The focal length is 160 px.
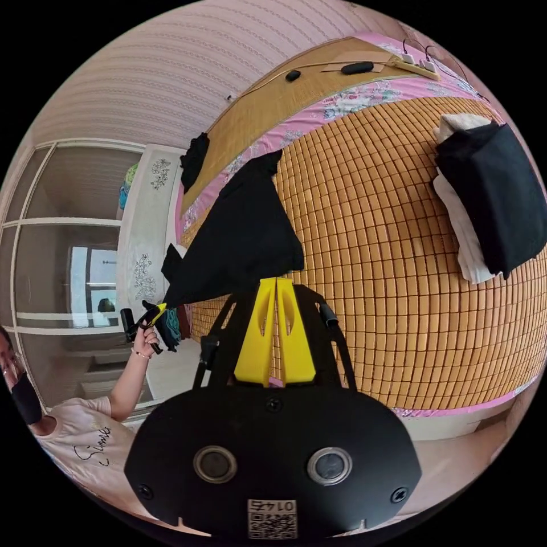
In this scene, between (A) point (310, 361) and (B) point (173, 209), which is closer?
(A) point (310, 361)

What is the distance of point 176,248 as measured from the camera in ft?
2.803

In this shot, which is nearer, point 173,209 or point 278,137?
point 278,137

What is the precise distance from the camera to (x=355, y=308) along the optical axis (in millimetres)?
310

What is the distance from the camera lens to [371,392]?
0.271 m

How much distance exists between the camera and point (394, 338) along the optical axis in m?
0.252

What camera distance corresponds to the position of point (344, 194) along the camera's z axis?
325 millimetres

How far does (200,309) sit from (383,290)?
0.834m

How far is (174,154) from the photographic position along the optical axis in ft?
3.646

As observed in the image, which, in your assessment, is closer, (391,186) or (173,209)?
(391,186)

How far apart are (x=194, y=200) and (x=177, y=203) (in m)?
0.371

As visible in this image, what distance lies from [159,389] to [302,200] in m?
1.881

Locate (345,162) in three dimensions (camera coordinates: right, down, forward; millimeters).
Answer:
(179, -293, 314)

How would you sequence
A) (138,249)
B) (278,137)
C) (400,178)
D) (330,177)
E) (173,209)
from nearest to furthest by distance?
(400,178) → (330,177) → (278,137) → (138,249) → (173,209)

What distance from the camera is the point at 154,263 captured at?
41.91 inches

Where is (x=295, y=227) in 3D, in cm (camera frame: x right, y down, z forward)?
(5.8, -14.3, 42.0)

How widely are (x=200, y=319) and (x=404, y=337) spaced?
0.891 meters

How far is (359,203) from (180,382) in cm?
191.5

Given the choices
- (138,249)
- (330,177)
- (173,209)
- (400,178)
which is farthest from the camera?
(173,209)

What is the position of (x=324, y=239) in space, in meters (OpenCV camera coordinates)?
(0.120, -0.096, 0.362)

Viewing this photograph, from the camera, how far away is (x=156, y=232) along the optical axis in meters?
1.076

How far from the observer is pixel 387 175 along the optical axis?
0.828 ft

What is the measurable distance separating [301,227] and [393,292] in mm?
272
